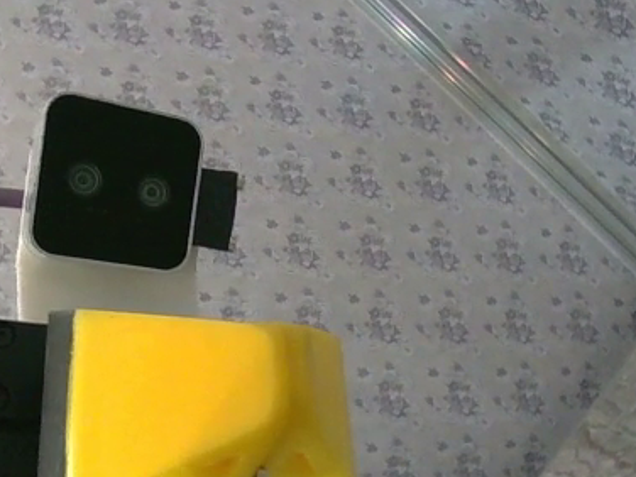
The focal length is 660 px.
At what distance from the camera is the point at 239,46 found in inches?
31.38

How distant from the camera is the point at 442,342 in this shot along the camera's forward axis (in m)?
0.792

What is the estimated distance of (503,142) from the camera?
85.3 centimetres

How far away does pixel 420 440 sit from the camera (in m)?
0.764

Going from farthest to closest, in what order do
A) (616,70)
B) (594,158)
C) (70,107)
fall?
1. (594,158)
2. (616,70)
3. (70,107)

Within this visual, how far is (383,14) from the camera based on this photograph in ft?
2.731

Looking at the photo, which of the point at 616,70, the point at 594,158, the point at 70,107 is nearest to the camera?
the point at 70,107

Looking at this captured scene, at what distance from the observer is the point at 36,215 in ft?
0.481

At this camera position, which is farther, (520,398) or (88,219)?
(520,398)

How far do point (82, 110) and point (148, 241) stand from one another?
0.033 metres

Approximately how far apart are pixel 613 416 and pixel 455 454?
176 millimetres

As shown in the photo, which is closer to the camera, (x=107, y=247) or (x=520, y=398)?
(x=107, y=247)

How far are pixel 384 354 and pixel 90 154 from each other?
65.2 cm

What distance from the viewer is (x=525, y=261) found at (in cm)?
83.5

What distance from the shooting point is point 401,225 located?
80.5 cm

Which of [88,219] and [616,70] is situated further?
[616,70]

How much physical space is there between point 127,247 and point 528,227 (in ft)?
2.467

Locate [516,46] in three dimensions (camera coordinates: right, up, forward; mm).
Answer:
(215, 208, 767)

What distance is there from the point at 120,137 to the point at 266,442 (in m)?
0.094

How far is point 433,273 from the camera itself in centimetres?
80.4

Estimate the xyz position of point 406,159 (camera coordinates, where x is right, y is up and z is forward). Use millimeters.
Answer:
(105, 93, 821)

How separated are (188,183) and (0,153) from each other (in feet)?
2.092

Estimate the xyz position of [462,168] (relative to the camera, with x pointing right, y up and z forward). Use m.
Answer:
(0.174, 0.083, 0.836)
